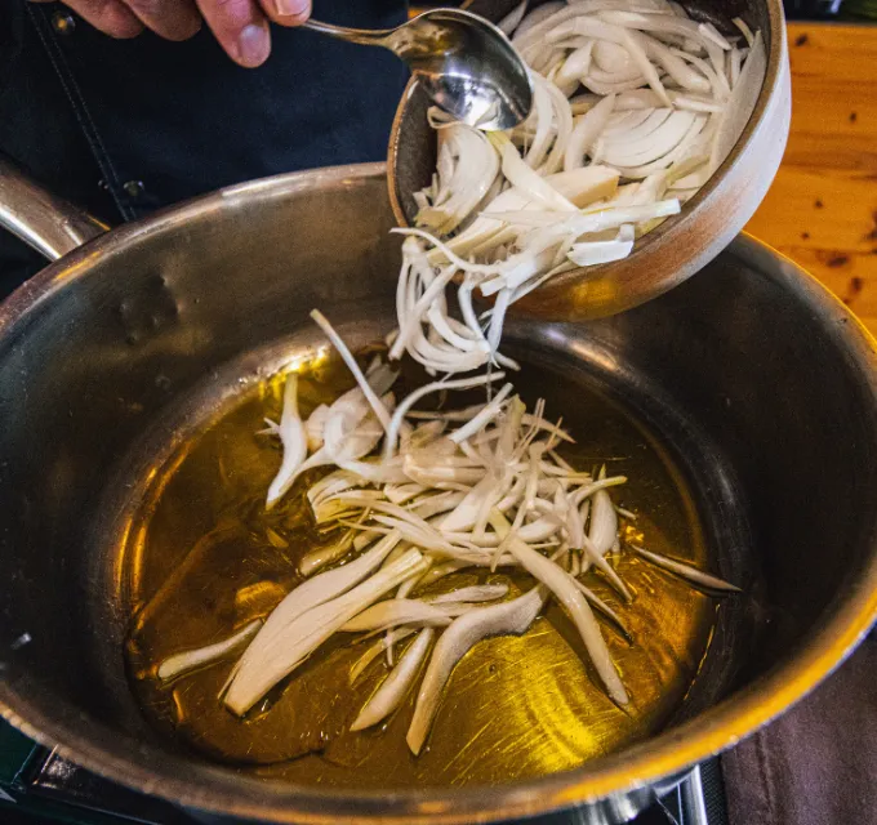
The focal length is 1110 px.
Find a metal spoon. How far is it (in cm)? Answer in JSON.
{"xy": [455, 63], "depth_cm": 42.6}
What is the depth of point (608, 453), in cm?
48.5
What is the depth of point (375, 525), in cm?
45.7
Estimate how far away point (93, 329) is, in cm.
47.7
